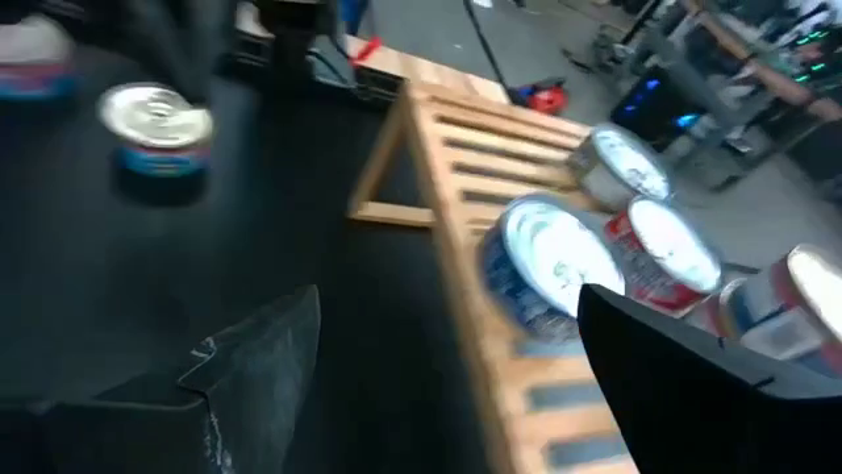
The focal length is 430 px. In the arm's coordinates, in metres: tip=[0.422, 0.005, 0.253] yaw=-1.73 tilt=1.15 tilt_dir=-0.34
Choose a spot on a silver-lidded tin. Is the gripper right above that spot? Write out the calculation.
Silver-lidded tin: at (621, 173)
Where the gripper would land: below the image
Gap right in the image: about 0.179 m
Gap up in the image: about 0.201 m
Image right, in the arm's axes = (cos(yaw), sin(yaw)) = (cos(-1.73), sin(-1.73)) = (-0.159, -0.987)
Image up, in the arm's axes = (-sin(yaw), cos(yaw)) = (0.987, -0.159)
Move = gap right * image right + gap up * image up = 0.179 * (-0.159, -0.987) + 0.201 * (0.987, -0.159) = (0.170, -0.209) m
New position = tip + move = (0.422, 0.005) + (0.170, -0.209) = (0.592, -0.204) m
Distance to move = sqrt(0.170^2 + (-0.209)^2) = 0.269 m
Lined up (within 0.02 m)? 0.269 >= 0.02, so no
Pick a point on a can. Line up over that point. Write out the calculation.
Can: at (545, 249)
Where the gripper would land: below the image
Gap right in the image: about 0.088 m
Gap up in the image: about 0.096 m
Image right, in the arm's axes = (cos(yaw), sin(yaw)) = (cos(-1.73), sin(-1.73)) = (-0.159, -0.987)
Image up, in the arm's axes = (-sin(yaw), cos(yaw)) = (0.987, -0.159)
Move = gap right * image right + gap up * image up = 0.088 * (-0.159, -0.987) + 0.096 * (0.987, -0.159) = (0.081, -0.102) m
New position = tip + move = (0.422, 0.005) + (0.081, -0.102) = (0.503, -0.097) m
Distance to move = sqrt(0.081^2 + (-0.102)^2) = 0.130 m
Lined up before the move (within 0.02 m)? 0.130 >= 0.02, so no
